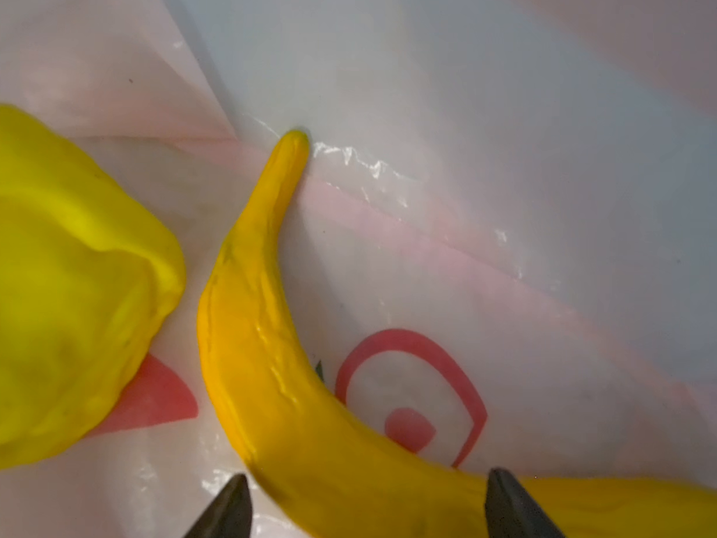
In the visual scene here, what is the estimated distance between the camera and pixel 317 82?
13.4 cm

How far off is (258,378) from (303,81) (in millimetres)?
91

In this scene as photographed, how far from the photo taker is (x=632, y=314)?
0.142 meters

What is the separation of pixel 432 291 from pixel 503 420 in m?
0.047

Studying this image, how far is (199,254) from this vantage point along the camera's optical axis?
0.123 metres

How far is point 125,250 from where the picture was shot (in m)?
0.102

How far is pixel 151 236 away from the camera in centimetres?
10.7

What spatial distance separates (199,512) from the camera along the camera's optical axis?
0.118 meters

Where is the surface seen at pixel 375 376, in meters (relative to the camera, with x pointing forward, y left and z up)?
(0.129, -0.006, -0.033)

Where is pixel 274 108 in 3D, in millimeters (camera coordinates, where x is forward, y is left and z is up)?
(131, 28, 50)

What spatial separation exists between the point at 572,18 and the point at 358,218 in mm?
113

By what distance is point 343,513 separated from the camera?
0.326 feet

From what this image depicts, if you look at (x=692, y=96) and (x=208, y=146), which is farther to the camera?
(x=692, y=96)

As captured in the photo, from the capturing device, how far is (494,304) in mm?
136

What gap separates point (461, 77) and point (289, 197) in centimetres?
7.5

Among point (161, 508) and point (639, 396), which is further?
point (639, 396)

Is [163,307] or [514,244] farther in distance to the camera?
[514,244]

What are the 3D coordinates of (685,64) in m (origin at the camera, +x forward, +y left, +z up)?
(0.155, -0.131, 0.077)

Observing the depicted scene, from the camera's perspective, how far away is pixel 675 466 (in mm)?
140

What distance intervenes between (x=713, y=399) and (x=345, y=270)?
143 millimetres

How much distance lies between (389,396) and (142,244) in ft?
0.277
